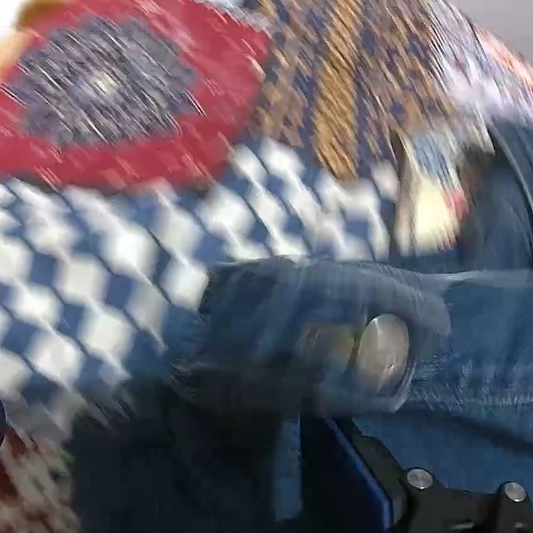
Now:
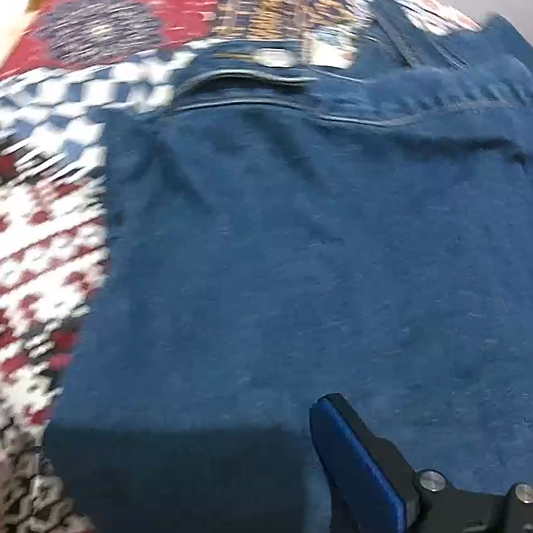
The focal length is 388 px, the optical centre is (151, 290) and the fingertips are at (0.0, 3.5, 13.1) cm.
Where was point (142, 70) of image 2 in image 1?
[150, 233]
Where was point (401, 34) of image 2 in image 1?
out of view
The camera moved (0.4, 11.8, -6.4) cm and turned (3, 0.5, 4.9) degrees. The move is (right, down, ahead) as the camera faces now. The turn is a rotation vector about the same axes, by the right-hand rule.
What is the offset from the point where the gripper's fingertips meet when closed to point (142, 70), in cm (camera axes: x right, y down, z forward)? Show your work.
Same point in image 1: (150, 233)
Lens distortion: too large to triangulate
Depth: about 20.2 cm
Right of the camera: about -0.6 cm
Down from the camera: about -13.0 cm
From the fingertips = (right, down, depth) - fingertips = (-0.6, -13.0, 20.2) - (0.0, 3.5, 13.1) = (-0.6, -16.5, 7.1) cm
Between the fingers? no
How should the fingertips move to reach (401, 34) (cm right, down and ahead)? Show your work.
Same point in image 1: out of view, so can't triangulate
Depth: about 16.6 cm
Right of the camera: about 15.9 cm
Down from the camera: about -16.2 cm
From the fingertips = (right, down, depth) - fingertips = (15.9, -16.2, 16.6) - (0.0, 3.5, 13.1) = (15.9, -19.7, 3.5) cm
Between the fingers? no
